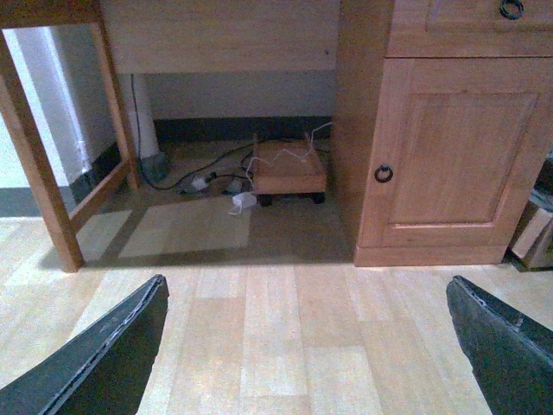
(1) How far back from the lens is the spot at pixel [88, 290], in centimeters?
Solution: 87.0 centimeters
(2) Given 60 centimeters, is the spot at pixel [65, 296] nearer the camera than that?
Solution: Nope
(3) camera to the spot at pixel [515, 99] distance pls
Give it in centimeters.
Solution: 71.8 centimeters
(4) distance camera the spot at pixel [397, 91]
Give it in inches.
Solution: 27.8 inches
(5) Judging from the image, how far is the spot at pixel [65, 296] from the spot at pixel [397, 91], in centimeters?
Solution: 91.8 centimeters
